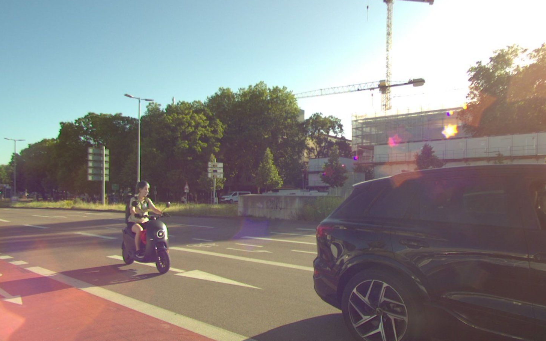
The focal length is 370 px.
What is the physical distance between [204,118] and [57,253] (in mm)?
60483

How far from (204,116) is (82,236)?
58.4m

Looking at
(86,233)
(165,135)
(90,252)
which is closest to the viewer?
(90,252)

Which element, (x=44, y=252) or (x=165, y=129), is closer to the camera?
(x=44, y=252)

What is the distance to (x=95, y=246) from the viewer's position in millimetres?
10478

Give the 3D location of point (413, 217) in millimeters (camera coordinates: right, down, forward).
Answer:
(1185, 385, 3121)

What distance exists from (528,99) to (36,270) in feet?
183

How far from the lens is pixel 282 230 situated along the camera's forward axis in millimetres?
13761

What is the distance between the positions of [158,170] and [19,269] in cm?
5488

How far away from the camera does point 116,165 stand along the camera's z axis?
3132 inches

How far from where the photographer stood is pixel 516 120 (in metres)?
53.3

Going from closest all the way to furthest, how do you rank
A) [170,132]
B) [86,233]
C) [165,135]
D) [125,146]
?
1. [86,233]
2. [165,135]
3. [170,132]
4. [125,146]

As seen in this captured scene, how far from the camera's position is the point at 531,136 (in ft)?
137

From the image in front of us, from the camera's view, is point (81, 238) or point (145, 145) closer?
point (81, 238)

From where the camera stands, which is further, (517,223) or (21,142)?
(21,142)

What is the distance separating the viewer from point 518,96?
4962 centimetres

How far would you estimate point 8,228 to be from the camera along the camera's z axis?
664 inches

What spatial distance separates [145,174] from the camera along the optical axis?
198 feet

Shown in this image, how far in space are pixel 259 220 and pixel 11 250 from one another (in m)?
9.66

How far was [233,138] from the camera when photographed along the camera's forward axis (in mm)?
70993

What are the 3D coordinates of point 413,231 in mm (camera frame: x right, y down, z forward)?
(1222, 517, 3200)

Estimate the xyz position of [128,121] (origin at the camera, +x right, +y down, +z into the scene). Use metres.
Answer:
(-29.83, -9.78, 78.71)

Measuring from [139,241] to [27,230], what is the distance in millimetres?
11911
